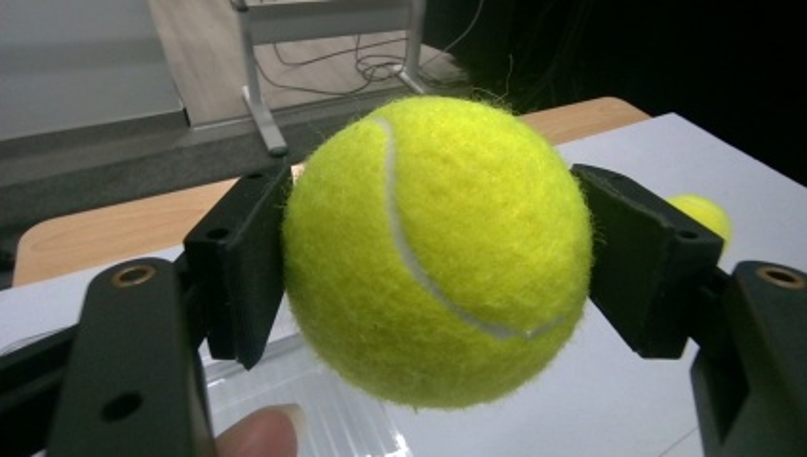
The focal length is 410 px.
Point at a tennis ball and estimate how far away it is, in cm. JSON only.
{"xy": [438, 223], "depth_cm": 7.5}
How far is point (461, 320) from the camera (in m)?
0.075
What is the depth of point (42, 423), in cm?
6.7
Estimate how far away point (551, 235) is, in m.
0.080
